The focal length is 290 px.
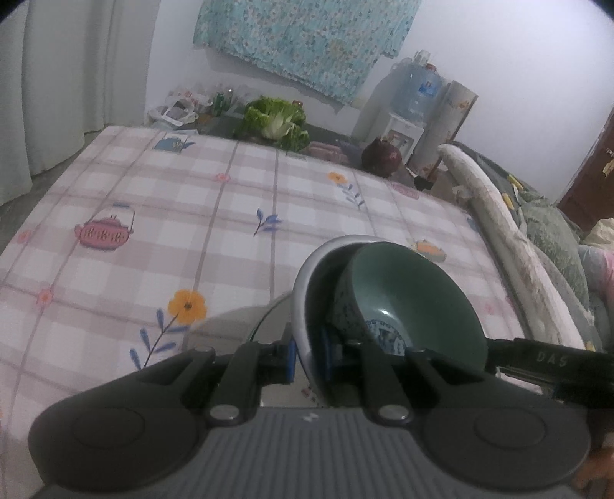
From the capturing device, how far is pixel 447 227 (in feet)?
1.659

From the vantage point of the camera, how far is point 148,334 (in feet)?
0.667

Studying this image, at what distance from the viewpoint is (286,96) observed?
1773mm

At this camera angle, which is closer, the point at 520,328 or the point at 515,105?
the point at 520,328

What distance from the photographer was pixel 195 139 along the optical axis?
43.0 centimetres

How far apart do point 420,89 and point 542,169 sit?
63.09 inches

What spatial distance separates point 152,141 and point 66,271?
0.280 m

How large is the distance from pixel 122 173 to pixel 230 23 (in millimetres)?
1760

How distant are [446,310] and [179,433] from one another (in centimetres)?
19.9

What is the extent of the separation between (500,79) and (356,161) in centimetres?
192.2

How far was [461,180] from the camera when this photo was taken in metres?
0.705

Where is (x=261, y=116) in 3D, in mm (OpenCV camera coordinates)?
(-104, -314, 559)

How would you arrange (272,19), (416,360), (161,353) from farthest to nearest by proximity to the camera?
(272,19)
(161,353)
(416,360)

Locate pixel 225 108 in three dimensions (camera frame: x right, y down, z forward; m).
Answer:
(-0.539, -0.985, 1.599)

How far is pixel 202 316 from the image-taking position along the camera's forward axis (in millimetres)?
234

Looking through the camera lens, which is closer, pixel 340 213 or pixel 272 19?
pixel 340 213

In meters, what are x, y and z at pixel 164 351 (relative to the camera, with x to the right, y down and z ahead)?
(-0.115, 0.073, 0.200)

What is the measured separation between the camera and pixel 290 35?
1.443m

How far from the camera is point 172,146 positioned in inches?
15.67

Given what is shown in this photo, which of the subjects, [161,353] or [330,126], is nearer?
[161,353]

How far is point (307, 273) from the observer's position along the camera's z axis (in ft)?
0.502

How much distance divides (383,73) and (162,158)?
1.874 metres

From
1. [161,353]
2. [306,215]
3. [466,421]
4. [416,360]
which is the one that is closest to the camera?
[466,421]
